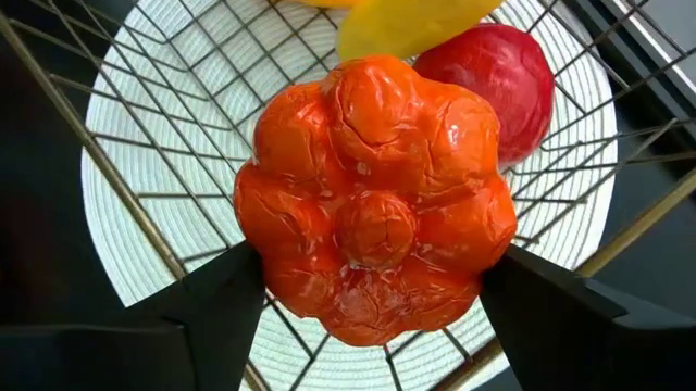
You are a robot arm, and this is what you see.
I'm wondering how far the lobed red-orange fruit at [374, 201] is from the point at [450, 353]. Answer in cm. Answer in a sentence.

They're about 18.8 cm apart.

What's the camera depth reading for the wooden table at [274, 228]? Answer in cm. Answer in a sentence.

This image doesn't seem to have a wooden table in it.

